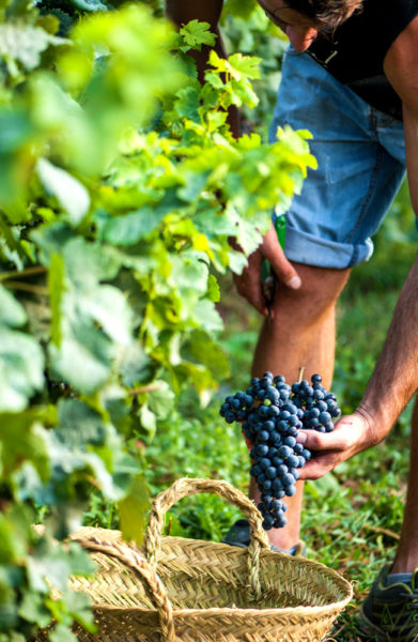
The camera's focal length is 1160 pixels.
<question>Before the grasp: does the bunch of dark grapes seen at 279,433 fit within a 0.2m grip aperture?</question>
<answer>yes</answer>
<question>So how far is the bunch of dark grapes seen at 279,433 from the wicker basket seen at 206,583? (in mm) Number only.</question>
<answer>282</answer>
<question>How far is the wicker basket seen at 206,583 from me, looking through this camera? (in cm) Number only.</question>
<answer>179.8</answer>
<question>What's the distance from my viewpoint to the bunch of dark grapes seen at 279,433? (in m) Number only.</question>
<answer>1.701</answer>
